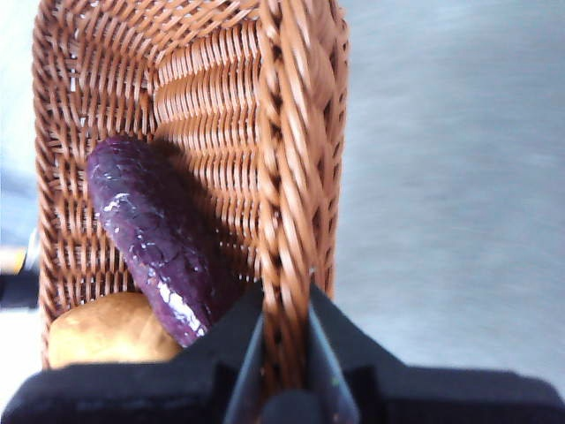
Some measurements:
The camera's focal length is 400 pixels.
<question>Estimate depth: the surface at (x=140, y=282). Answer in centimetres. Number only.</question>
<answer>17.1</answer>
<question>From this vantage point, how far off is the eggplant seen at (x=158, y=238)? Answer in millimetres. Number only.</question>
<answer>175</answer>
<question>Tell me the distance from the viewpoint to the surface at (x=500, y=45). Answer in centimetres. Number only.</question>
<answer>35.1</answer>
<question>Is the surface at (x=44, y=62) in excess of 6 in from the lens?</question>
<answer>Yep.</answer>
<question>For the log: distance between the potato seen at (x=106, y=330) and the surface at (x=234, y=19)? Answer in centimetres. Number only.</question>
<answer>15.9</answer>
